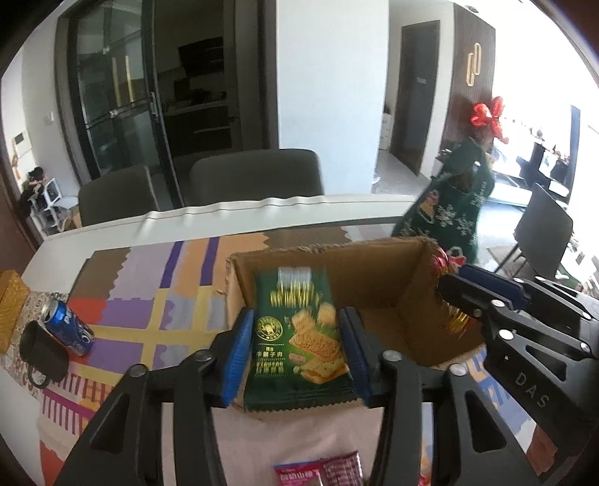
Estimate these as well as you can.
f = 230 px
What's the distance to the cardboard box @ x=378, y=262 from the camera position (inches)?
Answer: 10.1 in.
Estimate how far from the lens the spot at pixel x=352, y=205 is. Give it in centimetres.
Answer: 58.0 cm or so.
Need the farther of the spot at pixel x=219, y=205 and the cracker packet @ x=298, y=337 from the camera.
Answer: The spot at pixel x=219, y=205 is more distant.
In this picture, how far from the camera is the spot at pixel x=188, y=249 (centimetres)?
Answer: About 45.8 cm from the camera.
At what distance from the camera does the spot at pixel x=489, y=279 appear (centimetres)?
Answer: 10.9 cm or so.
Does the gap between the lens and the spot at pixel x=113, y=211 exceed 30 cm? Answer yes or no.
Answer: Yes.
